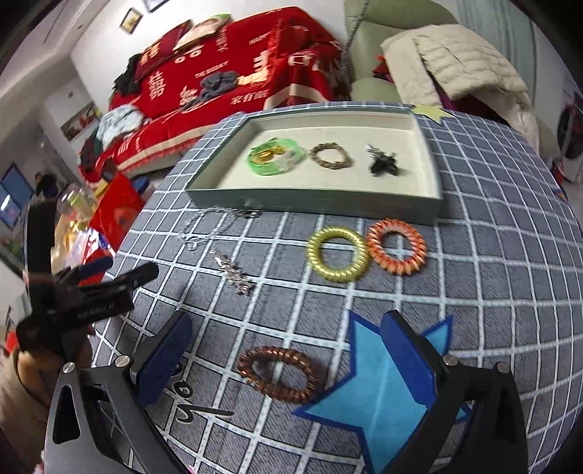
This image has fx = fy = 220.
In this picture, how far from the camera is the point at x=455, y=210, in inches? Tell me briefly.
Looking through the camera, the point at x=455, y=210 is about 7.4 in away.

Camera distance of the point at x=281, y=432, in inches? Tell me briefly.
The point at x=281, y=432 is at a depth of 4.8 in.

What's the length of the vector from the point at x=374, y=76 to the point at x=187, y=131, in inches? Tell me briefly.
Straight-line distance, the point at x=374, y=76 to the point at x=187, y=131: 41.9 in.

